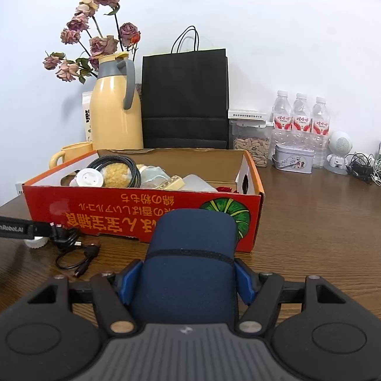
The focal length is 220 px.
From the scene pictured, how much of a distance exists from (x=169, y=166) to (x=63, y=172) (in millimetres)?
208

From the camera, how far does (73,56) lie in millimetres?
689

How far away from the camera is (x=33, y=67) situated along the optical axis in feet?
2.42

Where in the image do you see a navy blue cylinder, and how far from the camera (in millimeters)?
[190,264], 111 millimeters

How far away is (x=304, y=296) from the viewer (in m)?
0.07

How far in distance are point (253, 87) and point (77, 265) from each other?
66.0 cm

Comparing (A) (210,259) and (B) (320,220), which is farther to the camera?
(B) (320,220)

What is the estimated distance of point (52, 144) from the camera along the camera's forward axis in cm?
86.4

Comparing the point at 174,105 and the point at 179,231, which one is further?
the point at 174,105

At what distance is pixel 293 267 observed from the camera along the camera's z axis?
0.664 feet

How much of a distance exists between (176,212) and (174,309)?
7.3 cm

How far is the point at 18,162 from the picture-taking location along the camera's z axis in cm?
96.5

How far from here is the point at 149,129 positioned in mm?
626

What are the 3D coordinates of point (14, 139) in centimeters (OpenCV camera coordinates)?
(-99.6, -32.3, 91.7)

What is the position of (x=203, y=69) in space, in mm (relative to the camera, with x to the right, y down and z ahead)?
(35, -331, 528)

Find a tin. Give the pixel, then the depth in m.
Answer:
(293, 160), 0.532 m

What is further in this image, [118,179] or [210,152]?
[210,152]

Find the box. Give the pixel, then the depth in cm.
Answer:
(128, 211), 23.1 cm

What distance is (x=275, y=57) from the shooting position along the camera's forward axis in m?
0.56

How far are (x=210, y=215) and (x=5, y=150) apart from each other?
144.3 centimetres
